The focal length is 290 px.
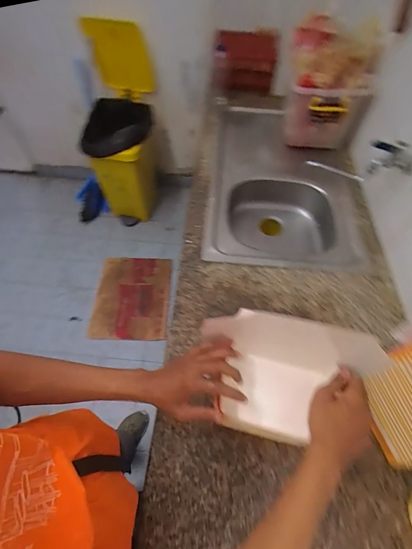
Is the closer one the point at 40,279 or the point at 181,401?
the point at 181,401

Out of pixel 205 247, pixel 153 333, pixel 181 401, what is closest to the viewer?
pixel 181 401

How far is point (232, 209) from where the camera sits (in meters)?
1.154

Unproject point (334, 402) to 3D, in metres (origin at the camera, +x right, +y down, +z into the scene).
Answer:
(0.178, 0.178, 0.397)

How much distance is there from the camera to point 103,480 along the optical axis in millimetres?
435

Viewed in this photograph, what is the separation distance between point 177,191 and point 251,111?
0.908 m

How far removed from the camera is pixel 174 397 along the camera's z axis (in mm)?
443

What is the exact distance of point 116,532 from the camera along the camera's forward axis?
1.346ft

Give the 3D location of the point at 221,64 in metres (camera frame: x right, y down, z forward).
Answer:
(0.082, -1.131, 1.547)

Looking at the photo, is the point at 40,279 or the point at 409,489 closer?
the point at 409,489

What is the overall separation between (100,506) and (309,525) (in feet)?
0.916

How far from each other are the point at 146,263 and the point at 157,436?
1439 mm

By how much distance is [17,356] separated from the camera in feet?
1.398

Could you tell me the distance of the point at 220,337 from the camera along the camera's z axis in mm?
470

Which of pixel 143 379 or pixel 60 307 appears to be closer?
pixel 143 379

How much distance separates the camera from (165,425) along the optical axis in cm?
60.4

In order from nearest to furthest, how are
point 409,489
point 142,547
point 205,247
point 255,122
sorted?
point 142,547, point 409,489, point 205,247, point 255,122

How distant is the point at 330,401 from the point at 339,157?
44.79 inches

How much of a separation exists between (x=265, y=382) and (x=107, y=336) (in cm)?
132.4

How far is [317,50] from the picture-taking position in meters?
1.155

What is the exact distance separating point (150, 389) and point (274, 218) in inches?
34.43

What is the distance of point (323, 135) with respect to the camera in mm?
1170

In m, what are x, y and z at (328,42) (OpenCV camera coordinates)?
(0.472, -0.892, 1.107)
